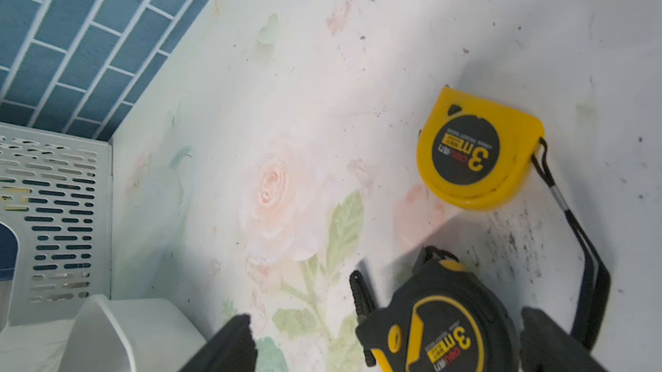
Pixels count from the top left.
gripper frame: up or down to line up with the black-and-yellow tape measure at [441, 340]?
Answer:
Down
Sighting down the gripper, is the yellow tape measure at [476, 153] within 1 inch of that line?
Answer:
No
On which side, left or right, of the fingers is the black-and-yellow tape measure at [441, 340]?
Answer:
Right
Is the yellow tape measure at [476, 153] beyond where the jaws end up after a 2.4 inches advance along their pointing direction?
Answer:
Yes
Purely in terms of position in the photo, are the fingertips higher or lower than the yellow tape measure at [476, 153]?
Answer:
Lower
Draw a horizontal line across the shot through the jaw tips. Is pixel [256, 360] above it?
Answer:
No
